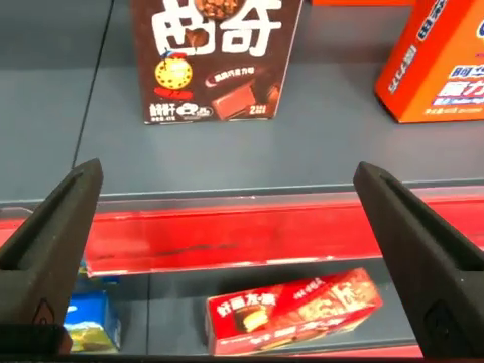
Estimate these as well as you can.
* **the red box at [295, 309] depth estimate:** 17.0 inches.
